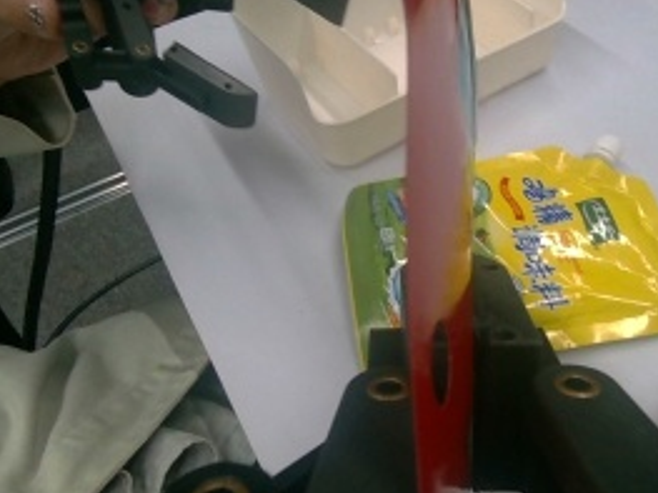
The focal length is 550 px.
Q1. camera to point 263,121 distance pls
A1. The depth at point 263,121 is 17.8 inches.

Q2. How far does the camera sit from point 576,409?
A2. The photo places point 576,409 at a depth of 2.4 inches.

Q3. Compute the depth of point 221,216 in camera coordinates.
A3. The distance between the lens and point 221,216 is 15.8 inches.

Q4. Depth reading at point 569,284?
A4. Point 569,284 lies at roughly 11.8 inches from the camera.

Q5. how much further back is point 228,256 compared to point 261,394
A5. Point 228,256 is more remote from the camera than point 261,394 by 2.5 inches.

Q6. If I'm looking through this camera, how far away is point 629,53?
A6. Looking through the camera, point 629,53 is about 17.0 inches away.

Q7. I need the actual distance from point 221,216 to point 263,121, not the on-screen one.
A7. The 3D distance between point 221,216 and point 263,121 comes to 3.9 inches.

